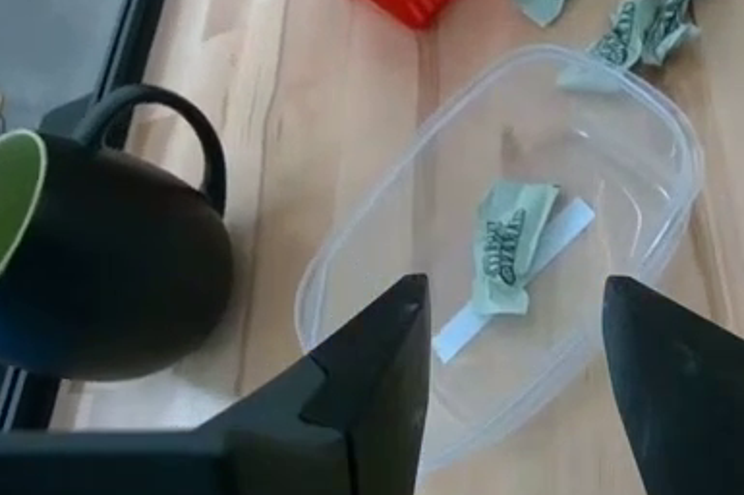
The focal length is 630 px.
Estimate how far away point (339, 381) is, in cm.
6.8
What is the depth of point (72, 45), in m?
2.36
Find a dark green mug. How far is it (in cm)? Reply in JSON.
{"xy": [51, 258], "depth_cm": 23.0}
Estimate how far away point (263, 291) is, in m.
0.31
